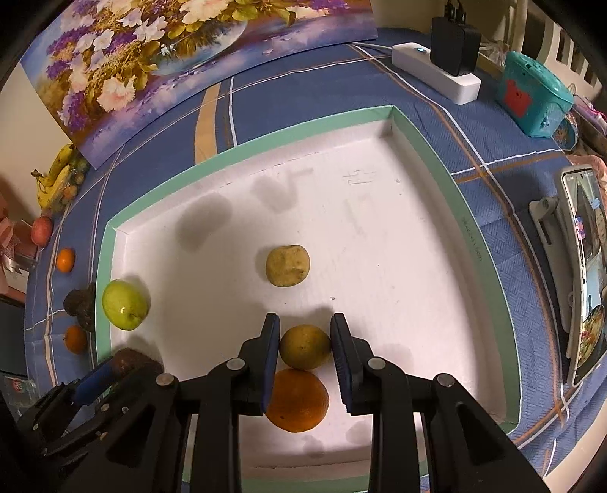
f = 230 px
Out of the small beige lumpy fruit and the round orange, the one further from the camera is the small beige lumpy fruit.
By my estimate, the small yellow-green citrus is 11 cm from the camera.
